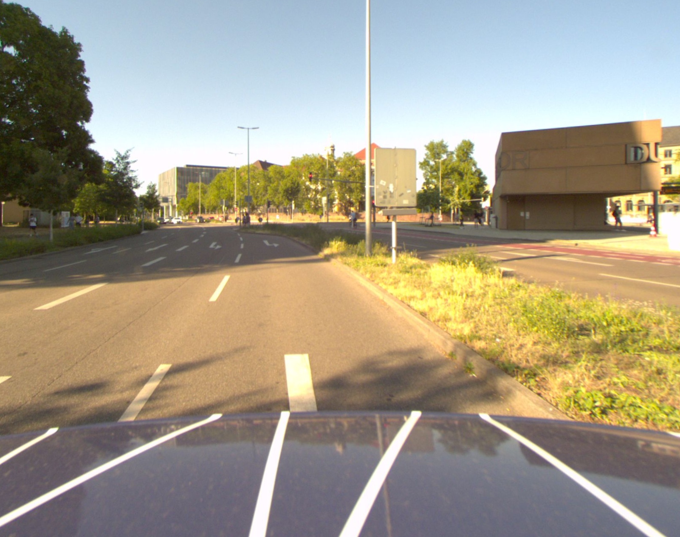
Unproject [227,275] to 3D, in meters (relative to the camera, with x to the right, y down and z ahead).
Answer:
(-3.23, 0.19, 10.68)

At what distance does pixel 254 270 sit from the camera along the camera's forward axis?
11515 mm

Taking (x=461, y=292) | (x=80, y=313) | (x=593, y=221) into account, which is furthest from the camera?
(x=593, y=221)

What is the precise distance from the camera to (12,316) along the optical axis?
6.30 m

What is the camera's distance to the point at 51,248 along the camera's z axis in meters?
17.2

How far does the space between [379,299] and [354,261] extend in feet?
16.8

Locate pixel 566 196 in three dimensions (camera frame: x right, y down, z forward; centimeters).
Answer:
(1743, -589, 3285)

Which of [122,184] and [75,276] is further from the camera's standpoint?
[122,184]

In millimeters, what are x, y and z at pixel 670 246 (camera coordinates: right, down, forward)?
(12548, -1011, 17000)

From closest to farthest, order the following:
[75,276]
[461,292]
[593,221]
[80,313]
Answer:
[80,313] → [461,292] → [75,276] → [593,221]

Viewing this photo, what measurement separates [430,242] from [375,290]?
52.8 feet

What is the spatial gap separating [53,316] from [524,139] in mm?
31754

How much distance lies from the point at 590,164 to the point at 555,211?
5.00 metres

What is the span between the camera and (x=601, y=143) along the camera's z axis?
28628 mm

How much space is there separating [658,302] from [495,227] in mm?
31689

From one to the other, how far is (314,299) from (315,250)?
8.37 m

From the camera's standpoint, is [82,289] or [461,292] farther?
[82,289]

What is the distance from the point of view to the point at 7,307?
275 inches

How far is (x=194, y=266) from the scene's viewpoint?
12601 millimetres

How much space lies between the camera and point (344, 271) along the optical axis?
10.4 m

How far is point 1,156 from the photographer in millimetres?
21471

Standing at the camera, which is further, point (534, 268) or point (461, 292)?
point (534, 268)

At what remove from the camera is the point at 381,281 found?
8.87m
